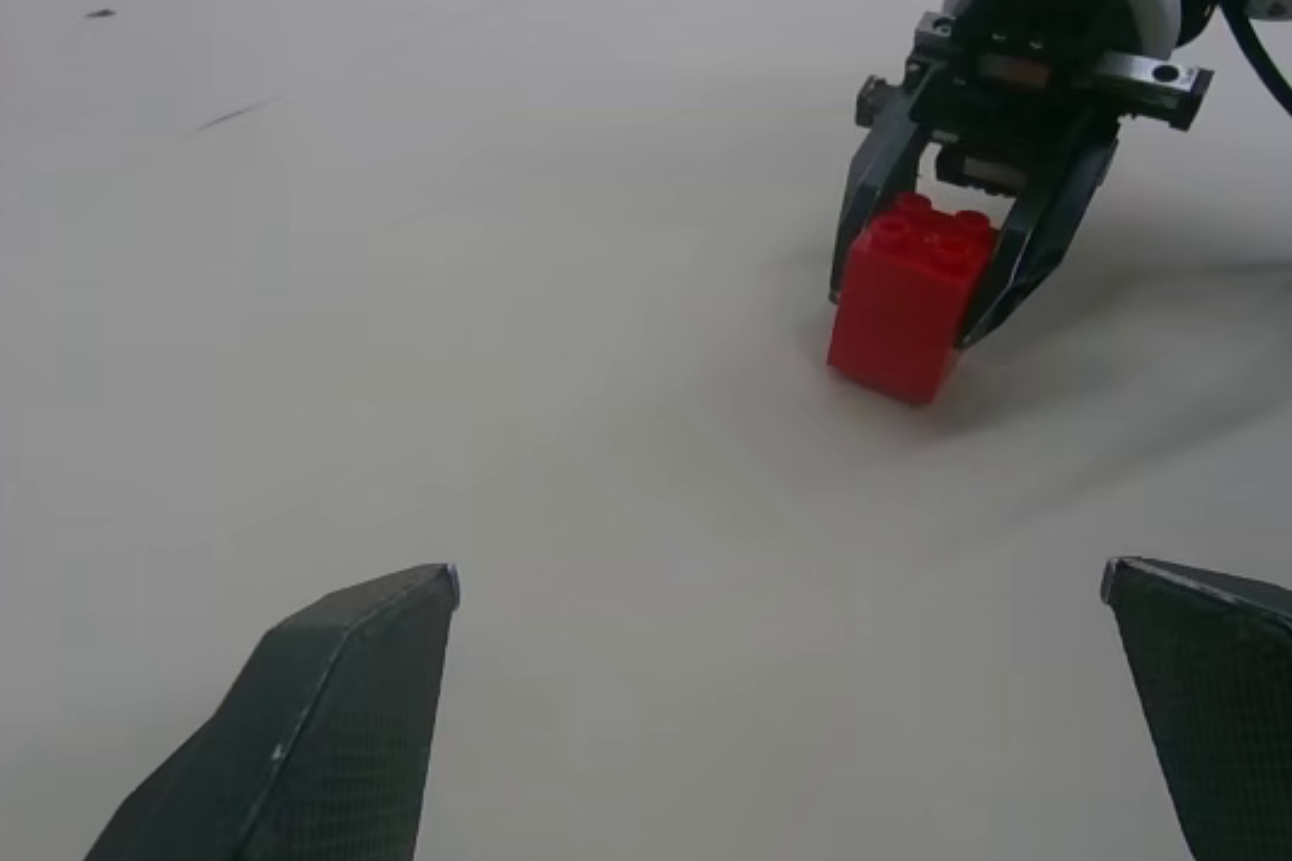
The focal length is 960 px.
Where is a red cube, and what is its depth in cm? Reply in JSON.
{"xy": [910, 303], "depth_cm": 23.6}
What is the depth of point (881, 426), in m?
0.248
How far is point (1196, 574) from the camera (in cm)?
9.0
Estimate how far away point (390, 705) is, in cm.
8.2
